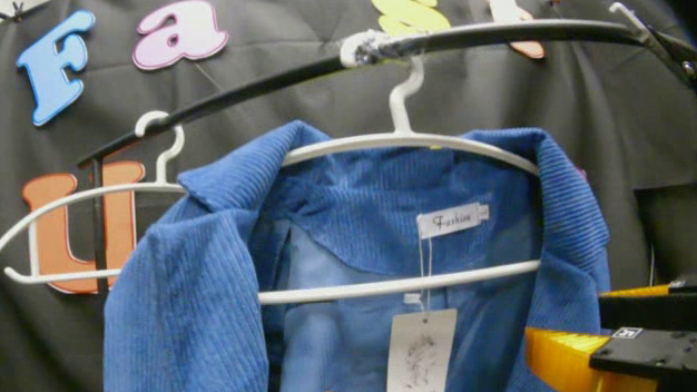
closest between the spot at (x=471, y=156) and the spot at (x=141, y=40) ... the spot at (x=471, y=156)
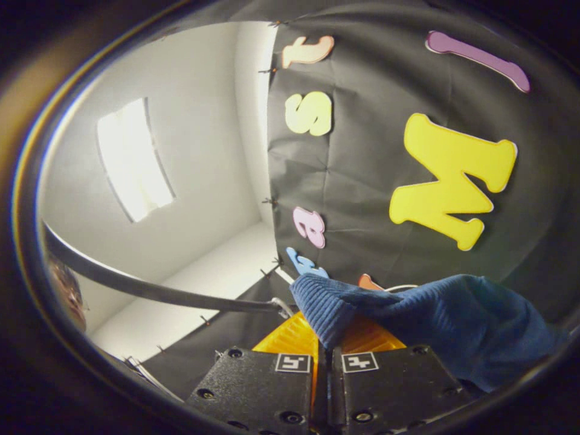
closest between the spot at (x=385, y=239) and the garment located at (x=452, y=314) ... the garment located at (x=452, y=314)
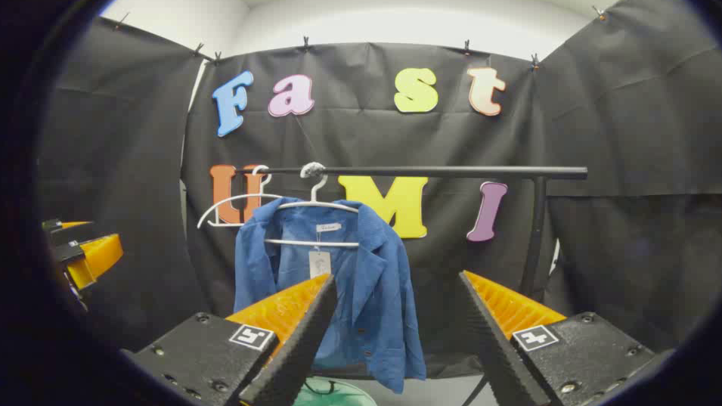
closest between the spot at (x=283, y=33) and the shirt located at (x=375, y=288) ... the shirt located at (x=375, y=288)
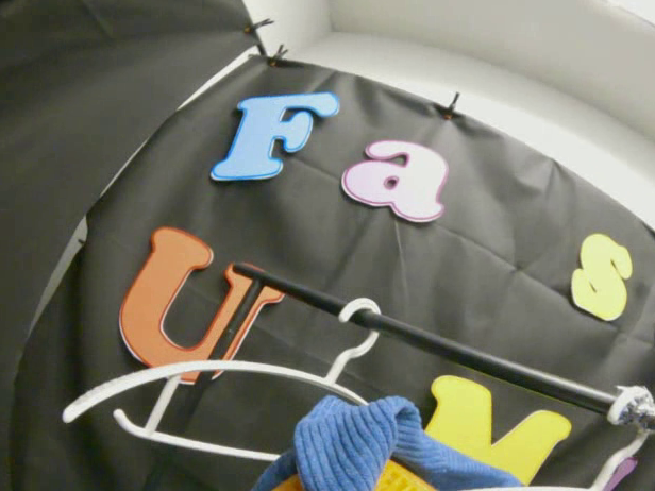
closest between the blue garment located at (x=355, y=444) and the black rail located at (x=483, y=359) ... the blue garment
